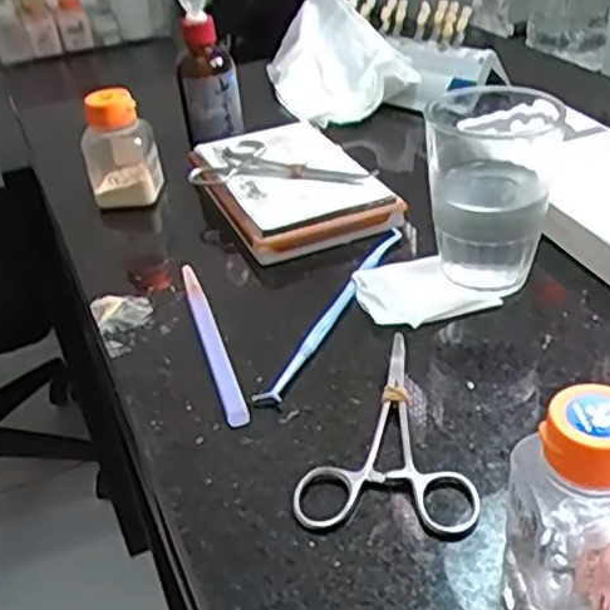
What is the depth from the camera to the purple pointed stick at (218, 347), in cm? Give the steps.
Opposite edges: (187, 264), (241, 427)
Physical span across the view: about 8.7 cm
Span in the image = sqrt((241 - 187)^2 + (427 - 264)^2) = 172 px
Focal length: about 790 px
Depth = focal length * physical span / span in the image = 790 * 8.7 / 172 = 40.0 cm
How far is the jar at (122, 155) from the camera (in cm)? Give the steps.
Opposite edges: (103, 87), (132, 208)
Physical span across the view: about 8.3 cm
Span in the image = sqrt((132 - 103)^2 + (208 - 87)^2) = 124 px
Depth = focal length * physical span / span in the image = 790 * 8.3 / 124 = 52.9 cm
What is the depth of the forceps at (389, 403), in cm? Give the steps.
Opposite edges: (400, 332), (306, 529)
Physical span across the view: about 9.3 cm
Span in the image = sqrt((400 - 306)^2 + (529 - 332)^2) = 218 px
Depth = focal length * physical span / span in the image = 790 * 9.3 / 218 = 33.7 cm
